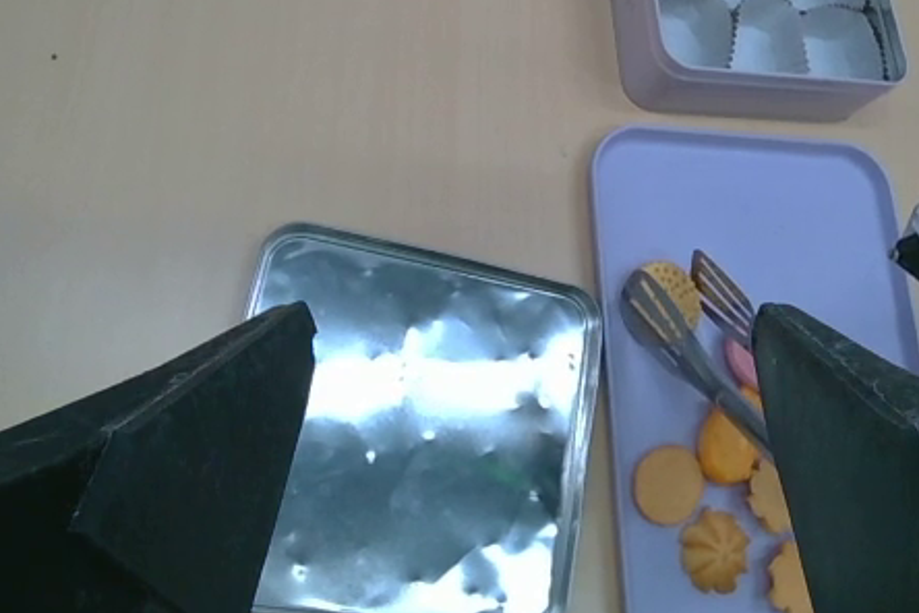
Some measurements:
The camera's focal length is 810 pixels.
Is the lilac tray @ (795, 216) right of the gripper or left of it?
right
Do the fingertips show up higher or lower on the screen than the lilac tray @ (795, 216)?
lower
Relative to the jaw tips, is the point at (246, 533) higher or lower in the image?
lower
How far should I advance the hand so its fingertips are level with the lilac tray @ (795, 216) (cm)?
25cm
